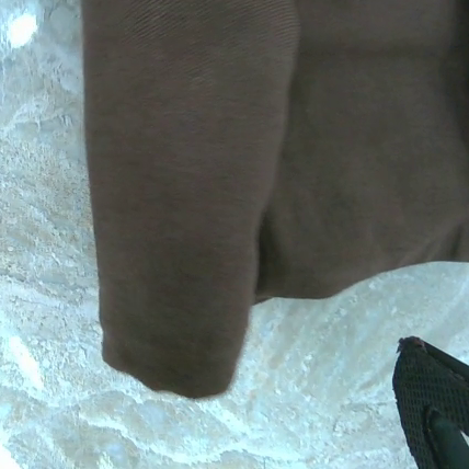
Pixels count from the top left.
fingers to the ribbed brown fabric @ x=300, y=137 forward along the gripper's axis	16cm.
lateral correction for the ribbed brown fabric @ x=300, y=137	6cm right.
